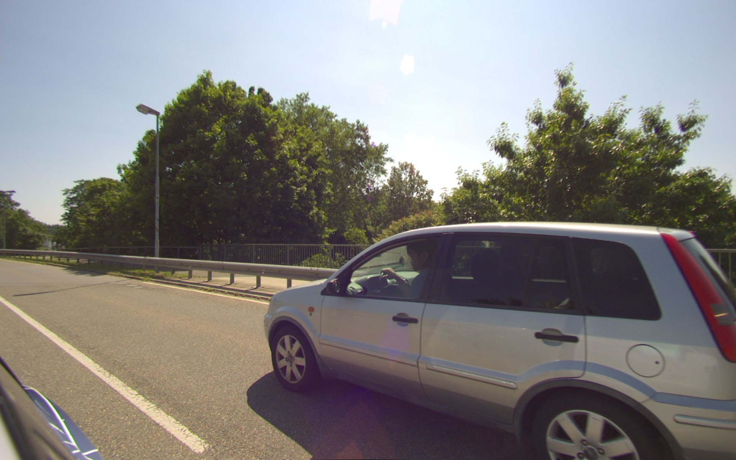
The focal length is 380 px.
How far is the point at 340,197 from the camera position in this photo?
39.5m

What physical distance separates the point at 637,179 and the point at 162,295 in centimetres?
1328

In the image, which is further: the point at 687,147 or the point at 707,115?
the point at 707,115

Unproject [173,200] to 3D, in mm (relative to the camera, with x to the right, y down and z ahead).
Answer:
(-10281, -1510, 20822)

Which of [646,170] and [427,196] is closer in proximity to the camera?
[646,170]

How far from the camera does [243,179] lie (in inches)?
805

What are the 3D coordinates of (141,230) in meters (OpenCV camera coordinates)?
(-17.14, 0.16, 29.69)

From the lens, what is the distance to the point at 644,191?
35.1 feet

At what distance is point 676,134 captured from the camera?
11.9 meters

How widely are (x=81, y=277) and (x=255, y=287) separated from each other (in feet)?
32.1

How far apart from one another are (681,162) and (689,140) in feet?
2.09

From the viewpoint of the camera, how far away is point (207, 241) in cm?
2429

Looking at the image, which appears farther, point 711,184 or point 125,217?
point 125,217

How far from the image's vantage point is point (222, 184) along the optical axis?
20713 mm

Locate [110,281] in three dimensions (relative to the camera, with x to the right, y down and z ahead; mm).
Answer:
(-8869, 1824, 13454)

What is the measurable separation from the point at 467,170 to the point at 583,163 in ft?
12.0

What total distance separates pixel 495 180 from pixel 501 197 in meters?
0.87

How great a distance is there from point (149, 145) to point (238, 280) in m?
15.5

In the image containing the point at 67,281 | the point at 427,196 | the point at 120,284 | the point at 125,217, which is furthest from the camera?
the point at 427,196

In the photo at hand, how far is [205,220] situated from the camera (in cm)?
2155

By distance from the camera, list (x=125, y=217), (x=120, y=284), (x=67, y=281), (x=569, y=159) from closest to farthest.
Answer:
1. (x=569, y=159)
2. (x=120, y=284)
3. (x=67, y=281)
4. (x=125, y=217)

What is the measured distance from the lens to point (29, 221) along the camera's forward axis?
56482mm

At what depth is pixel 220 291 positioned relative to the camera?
9.86 meters
